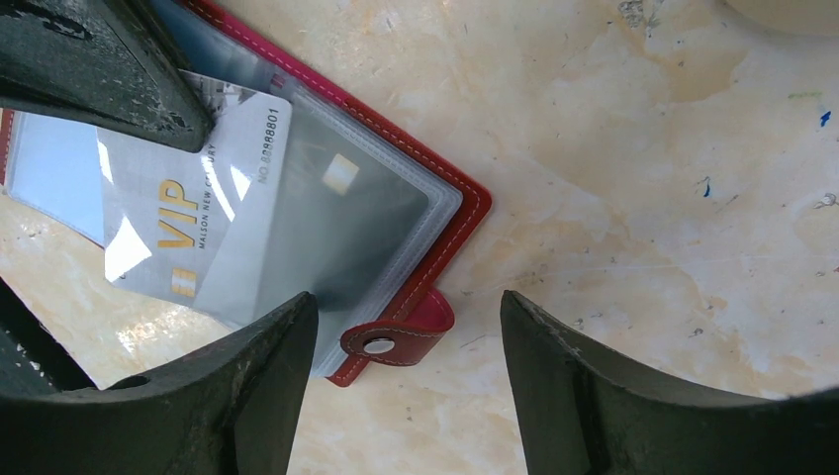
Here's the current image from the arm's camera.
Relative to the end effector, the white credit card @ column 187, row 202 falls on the left.
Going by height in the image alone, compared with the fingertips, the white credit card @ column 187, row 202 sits higher.
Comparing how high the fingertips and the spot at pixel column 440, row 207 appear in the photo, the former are lower.
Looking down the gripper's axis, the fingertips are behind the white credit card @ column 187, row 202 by 18 mm.
